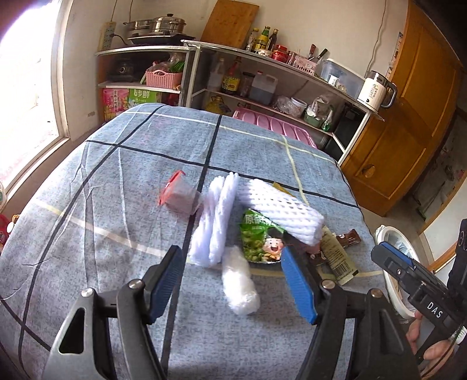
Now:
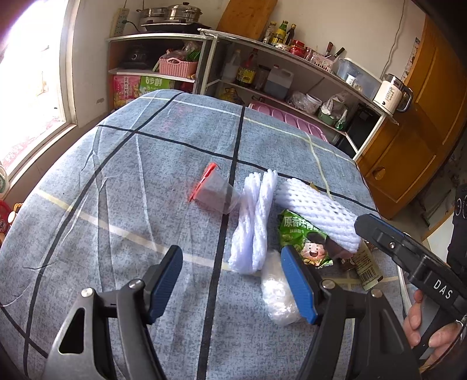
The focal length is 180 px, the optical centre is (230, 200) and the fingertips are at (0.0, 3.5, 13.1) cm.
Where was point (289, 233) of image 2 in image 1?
[250, 230]
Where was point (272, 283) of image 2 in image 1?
[230, 275]
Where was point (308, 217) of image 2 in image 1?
[266, 213]
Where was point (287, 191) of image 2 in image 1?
[248, 191]
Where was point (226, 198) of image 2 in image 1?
[194, 201]
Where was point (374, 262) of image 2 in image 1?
[350, 256]
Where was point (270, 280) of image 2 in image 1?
[228, 272]
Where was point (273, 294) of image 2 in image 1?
[232, 285]
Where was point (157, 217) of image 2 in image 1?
[133, 219]
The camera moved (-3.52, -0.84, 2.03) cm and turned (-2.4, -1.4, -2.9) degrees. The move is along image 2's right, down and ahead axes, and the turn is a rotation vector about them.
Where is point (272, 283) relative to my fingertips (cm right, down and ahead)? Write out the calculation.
In image 1: (230, 275)
Lens distortion: too large to triangulate
Estimated depth ~ 13.7 cm
Right of the camera ~ 3.5 cm
Down from the camera ~ 7.0 cm
Offset = (right, down, depth) - fingertips = (3.5, 7.0, 13.7) - (0.0, 3.5, 13.1) = (3.5, 3.5, 0.6) cm
Would the fingertips close on that exact spot? no
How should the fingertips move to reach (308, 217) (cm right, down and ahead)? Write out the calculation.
In image 1: (266, 213)
Lens distortion: too large to triangulate
Estimated depth ~ 16.4 cm
Right of the camera ~ 7.6 cm
Down from the camera ~ 1.6 cm
Offset = (right, down, depth) - fingertips = (7.6, 1.6, 16.4) - (0.0, 3.5, 13.1) = (7.6, -1.9, 3.3) cm
Would the fingertips close on that exact spot? no
